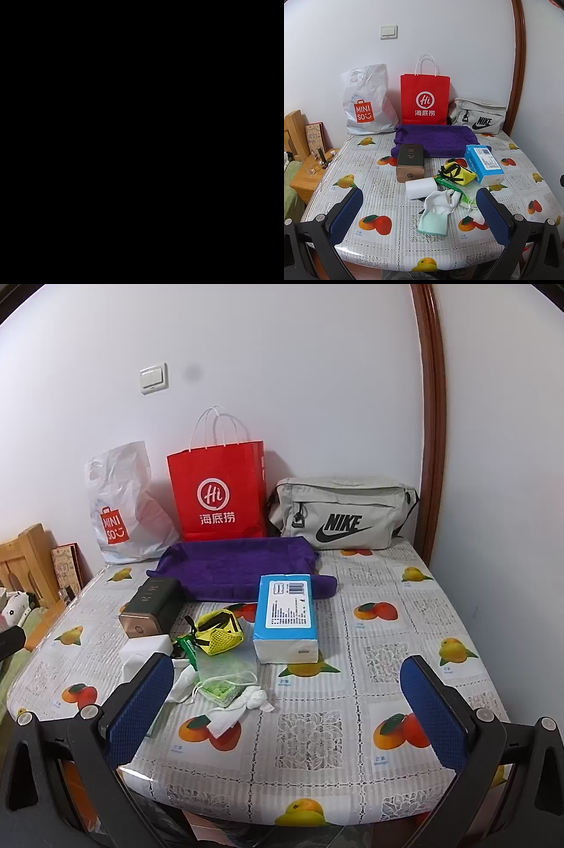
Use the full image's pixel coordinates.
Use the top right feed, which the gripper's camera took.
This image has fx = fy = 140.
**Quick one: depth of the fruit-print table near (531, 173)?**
Somewhere near 43.9cm.

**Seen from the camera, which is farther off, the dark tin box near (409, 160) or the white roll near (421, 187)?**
The dark tin box sits farther back.

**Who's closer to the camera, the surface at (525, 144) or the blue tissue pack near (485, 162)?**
It's the blue tissue pack near (485, 162).

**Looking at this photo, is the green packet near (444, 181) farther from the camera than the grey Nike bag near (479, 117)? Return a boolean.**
false

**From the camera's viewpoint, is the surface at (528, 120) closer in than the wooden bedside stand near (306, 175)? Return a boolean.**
false

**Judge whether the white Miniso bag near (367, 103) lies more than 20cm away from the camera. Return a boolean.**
true

